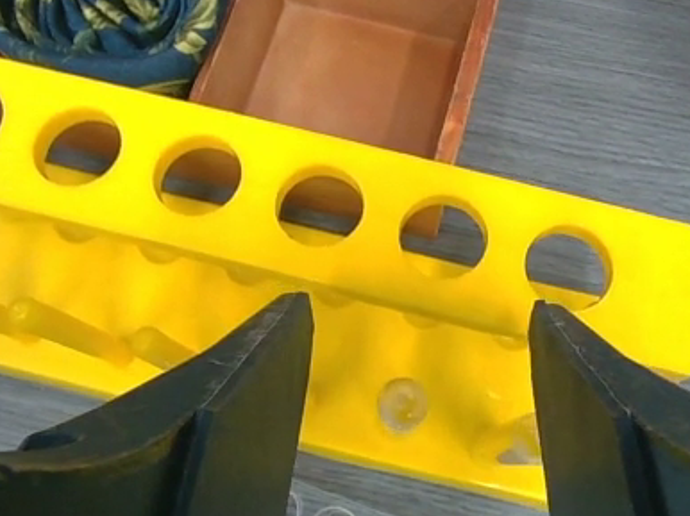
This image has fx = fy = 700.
Would a move to the left bring the gripper in line with the yellow holed tube rack seen at x=92, y=279? Answer: yes
How far is it, along the gripper's heading, from the fingertips to the yellow holed tube rack seen at x=92, y=279 in mm? Answer: 59
